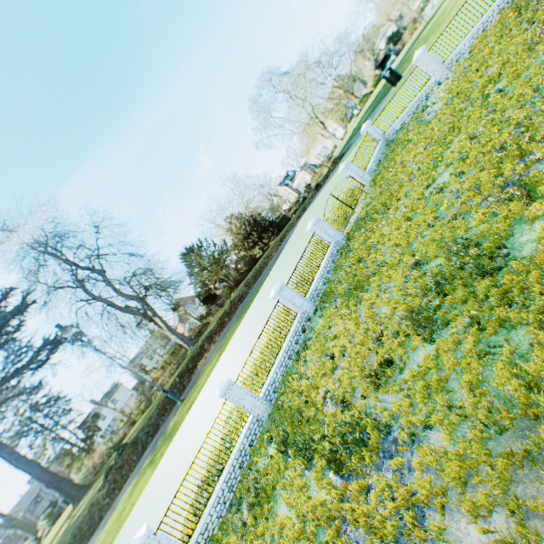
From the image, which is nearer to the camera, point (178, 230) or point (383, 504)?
point (383, 504)

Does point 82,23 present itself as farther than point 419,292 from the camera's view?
Yes

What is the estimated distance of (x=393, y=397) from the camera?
594cm

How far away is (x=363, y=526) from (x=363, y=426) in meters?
1.77

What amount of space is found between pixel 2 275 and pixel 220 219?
137 feet

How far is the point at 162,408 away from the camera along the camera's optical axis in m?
59.9

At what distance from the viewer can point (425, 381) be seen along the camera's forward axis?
5.43 m

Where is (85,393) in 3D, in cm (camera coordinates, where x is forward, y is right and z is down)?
(5531, -3794, 2480)

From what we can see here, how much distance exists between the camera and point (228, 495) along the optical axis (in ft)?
34.4

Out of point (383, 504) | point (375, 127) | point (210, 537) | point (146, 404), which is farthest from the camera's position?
point (146, 404)

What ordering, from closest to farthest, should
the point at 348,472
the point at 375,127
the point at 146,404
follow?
the point at 348,472 → the point at 375,127 → the point at 146,404

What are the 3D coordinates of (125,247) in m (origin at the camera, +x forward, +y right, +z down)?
(59.62, -32.14, -5.31)

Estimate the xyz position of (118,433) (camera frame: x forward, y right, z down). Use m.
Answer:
(55.72, -31.43, 33.17)

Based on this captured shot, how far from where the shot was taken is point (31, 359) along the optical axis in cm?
5188

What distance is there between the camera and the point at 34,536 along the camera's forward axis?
149ft

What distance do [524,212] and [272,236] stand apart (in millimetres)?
61412

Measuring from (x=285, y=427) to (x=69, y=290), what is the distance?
62204 millimetres

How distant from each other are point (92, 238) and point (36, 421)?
35.6m

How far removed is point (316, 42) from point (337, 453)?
212 feet

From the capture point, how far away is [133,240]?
59.9m

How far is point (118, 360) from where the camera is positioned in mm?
58812

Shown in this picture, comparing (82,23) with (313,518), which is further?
(82,23)

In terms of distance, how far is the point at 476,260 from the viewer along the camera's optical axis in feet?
19.3
